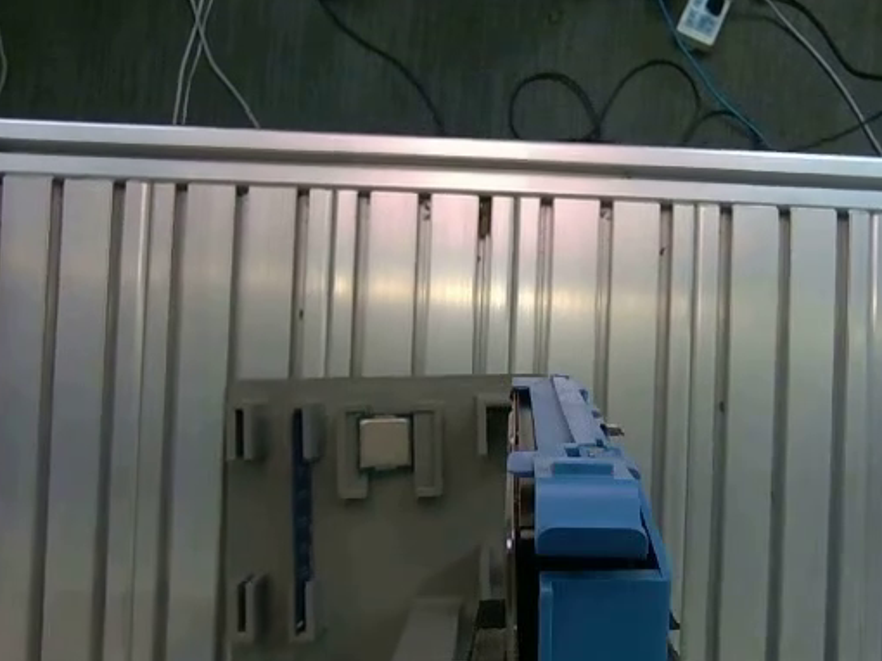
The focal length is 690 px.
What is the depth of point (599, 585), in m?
0.106
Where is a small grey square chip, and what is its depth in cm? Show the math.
Pixel: (384, 443)
Opposite edges: (385, 416), (385, 469)
Size in pixels = 469 − 416 = 53 px
Actual size ≈ 3.4 cm
Depth = focal length × actual size / size in pixels = 690 × 3.4 / 53 = 44.3 cm
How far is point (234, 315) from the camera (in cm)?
45.0
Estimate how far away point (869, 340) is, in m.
0.458
